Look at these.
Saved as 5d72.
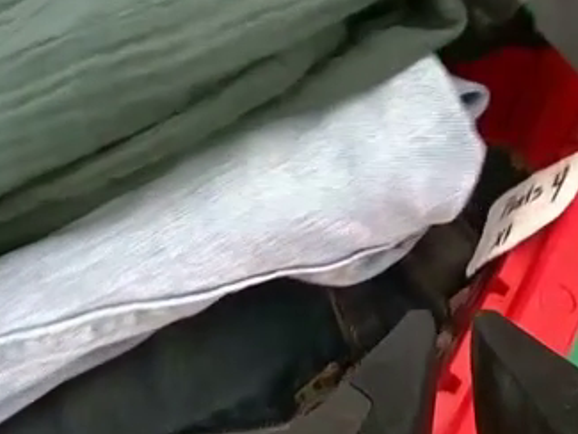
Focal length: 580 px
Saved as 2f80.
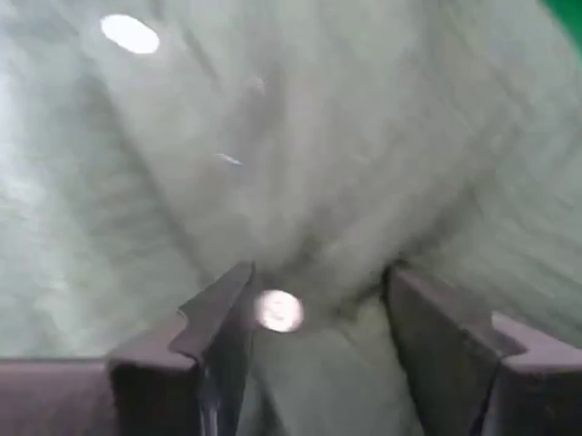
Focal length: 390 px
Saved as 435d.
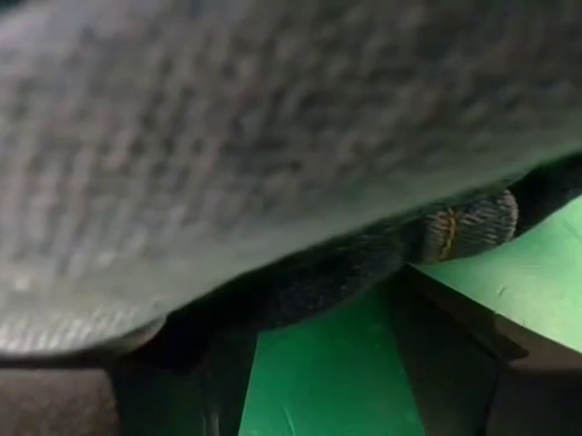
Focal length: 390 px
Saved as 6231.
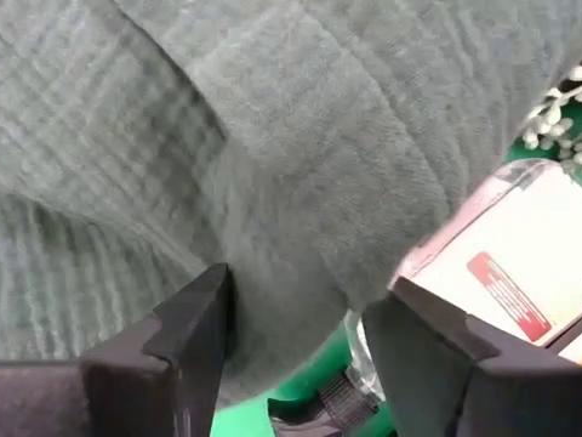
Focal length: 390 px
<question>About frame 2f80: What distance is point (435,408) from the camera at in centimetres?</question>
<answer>8.0</answer>
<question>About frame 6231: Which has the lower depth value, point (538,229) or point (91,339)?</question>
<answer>point (91,339)</answer>
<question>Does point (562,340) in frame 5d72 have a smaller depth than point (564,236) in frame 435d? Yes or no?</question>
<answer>No</answer>
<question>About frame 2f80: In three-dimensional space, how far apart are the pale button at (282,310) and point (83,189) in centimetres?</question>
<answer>7.8</answer>
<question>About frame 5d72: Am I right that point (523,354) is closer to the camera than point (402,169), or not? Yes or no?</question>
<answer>Yes</answer>
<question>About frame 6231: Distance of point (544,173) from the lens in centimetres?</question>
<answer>22.2</answer>
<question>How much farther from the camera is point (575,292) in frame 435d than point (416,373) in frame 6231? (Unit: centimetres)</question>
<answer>2.5</answer>
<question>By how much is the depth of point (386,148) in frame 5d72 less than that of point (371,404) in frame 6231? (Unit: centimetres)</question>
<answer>3.8</answer>
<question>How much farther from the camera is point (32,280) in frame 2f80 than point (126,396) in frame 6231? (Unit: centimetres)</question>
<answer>8.4</answer>
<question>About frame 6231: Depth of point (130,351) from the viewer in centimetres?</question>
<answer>5.8</answer>
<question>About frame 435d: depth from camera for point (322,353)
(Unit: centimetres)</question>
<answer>11.5</answer>
